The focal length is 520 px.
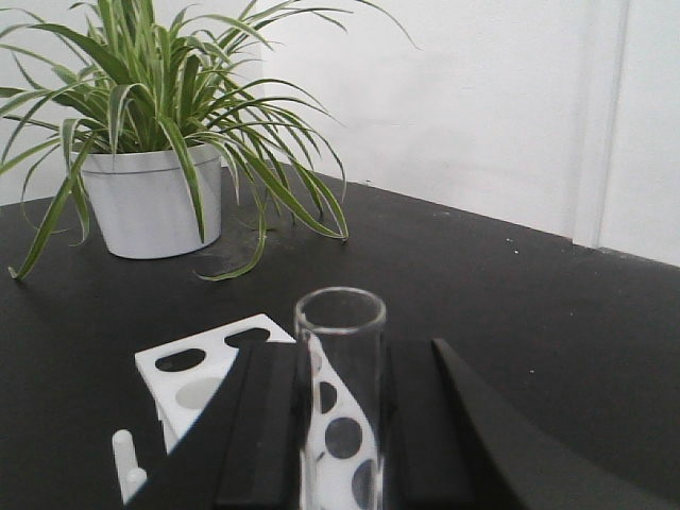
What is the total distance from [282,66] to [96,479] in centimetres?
88.4

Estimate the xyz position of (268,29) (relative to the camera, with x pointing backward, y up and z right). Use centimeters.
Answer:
(-106.1, 41.9, -14.2)

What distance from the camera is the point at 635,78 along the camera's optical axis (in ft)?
1.774

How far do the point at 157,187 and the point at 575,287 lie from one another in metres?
0.454

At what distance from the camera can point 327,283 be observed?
561 mm

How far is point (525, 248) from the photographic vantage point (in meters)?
0.619

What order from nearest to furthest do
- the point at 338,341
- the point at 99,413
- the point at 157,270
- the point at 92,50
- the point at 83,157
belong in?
the point at 338,341 < the point at 99,413 < the point at 92,50 < the point at 83,157 < the point at 157,270

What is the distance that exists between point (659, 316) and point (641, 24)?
0.944 ft

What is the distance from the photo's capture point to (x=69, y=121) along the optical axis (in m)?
0.497

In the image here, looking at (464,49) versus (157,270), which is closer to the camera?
(157,270)

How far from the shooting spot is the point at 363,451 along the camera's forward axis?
0.104 m

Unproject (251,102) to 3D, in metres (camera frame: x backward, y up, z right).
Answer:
(-0.609, 0.156, -0.102)

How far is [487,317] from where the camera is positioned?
0.470 meters

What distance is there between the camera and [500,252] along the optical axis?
612mm

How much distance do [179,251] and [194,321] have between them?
17.4cm

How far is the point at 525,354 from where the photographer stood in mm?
411

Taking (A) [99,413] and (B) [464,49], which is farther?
(B) [464,49]

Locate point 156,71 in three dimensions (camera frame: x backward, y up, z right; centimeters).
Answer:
(-53.1, 16.7, -18.3)

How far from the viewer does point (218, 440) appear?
0.277 feet

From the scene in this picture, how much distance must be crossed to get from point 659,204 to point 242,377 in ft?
1.889

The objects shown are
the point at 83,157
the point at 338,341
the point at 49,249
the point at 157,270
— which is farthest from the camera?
the point at 49,249

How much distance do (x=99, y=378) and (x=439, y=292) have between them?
309 millimetres

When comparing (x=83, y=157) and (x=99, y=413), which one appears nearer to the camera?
(x=99, y=413)
